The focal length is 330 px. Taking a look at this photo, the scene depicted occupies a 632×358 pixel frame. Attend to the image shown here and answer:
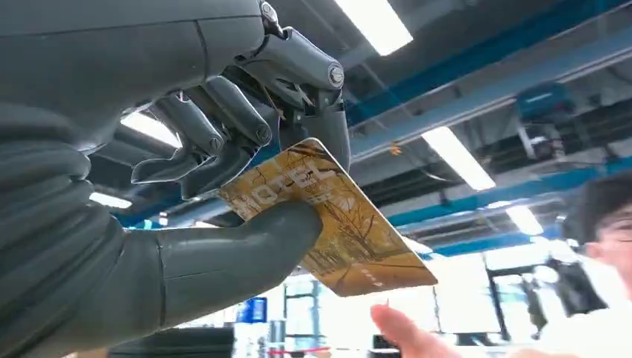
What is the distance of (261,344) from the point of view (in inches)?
21.96
